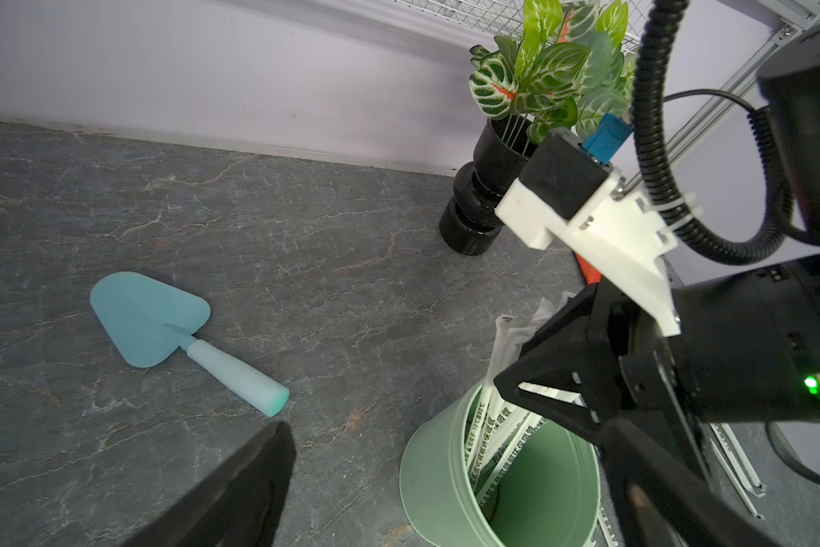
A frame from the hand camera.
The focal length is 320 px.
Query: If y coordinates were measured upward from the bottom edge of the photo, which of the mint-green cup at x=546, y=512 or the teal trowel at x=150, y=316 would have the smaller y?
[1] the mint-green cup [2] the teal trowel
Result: [1]
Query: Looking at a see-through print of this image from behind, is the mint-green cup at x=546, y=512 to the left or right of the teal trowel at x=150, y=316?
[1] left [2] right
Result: [1]
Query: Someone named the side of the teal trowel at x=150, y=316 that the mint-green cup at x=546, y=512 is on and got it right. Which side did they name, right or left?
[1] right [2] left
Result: [1]
